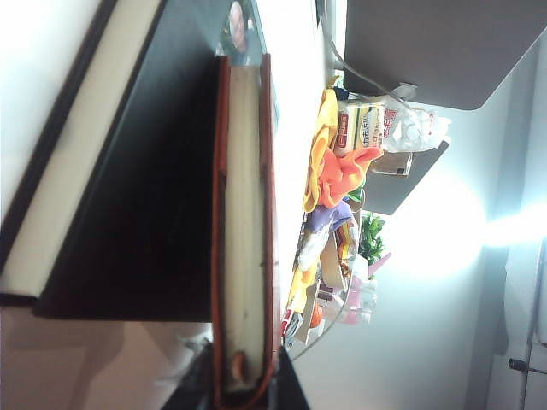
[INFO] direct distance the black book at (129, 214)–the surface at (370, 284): 1.209 m
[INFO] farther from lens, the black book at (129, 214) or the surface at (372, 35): the surface at (372, 35)
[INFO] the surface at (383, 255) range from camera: 1.611 m
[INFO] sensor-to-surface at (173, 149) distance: 0.152 m
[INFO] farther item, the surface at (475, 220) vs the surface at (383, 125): the surface at (475, 220)
